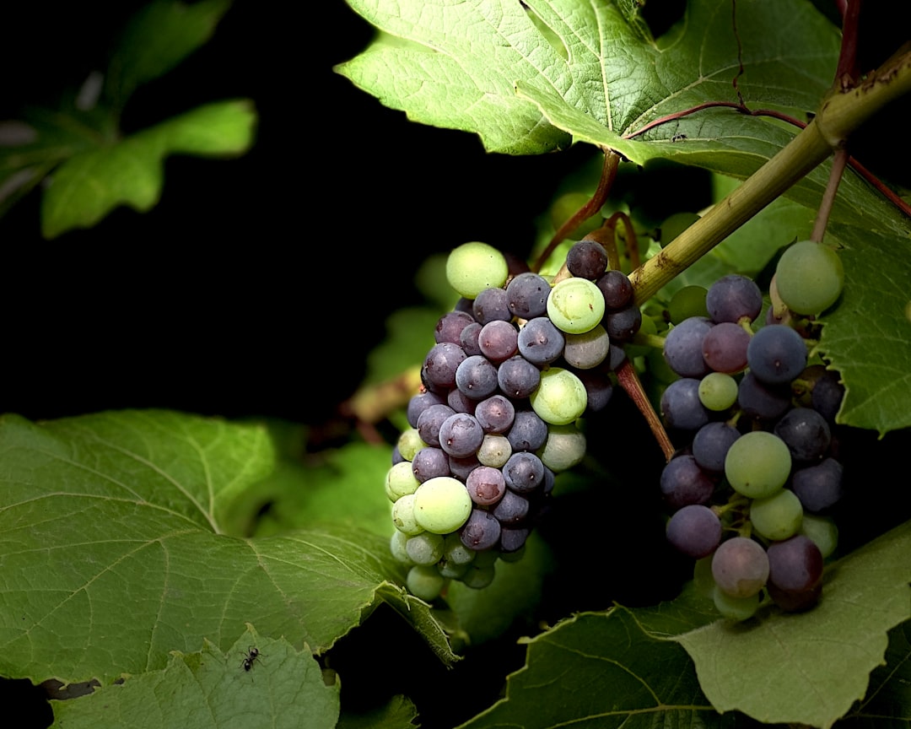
Measured along its longest side, the grape cluster @ x=503, y=409 is about 4 inches.
From the viewpoint of this photo, the dark purple grape @ x=687, y=348 is 12 inches away.
Weighing the green grape leaf @ x=139, y=165 against the reddish brown stem @ x=585, y=207 for camera distance, the nearer is the reddish brown stem.
From where the picture was taken, the green grape @ x=809, y=277 is about 11 inches away.
